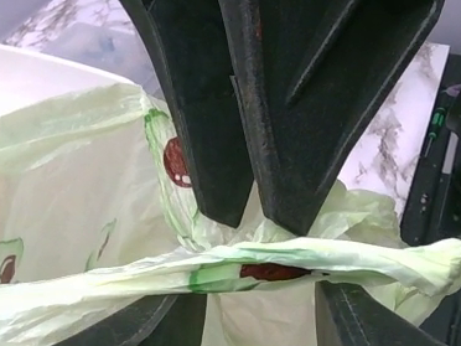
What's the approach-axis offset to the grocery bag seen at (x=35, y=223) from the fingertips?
About 5.1 cm
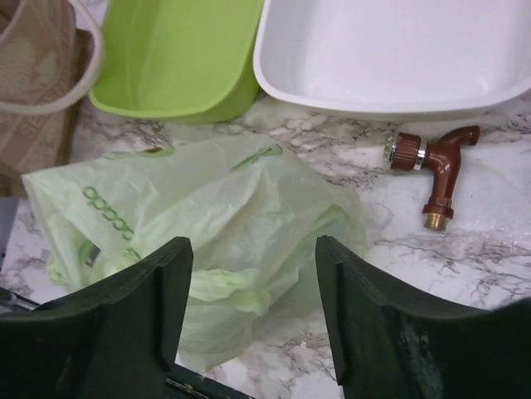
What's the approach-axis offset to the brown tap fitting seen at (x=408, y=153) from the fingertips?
About 15.6 cm
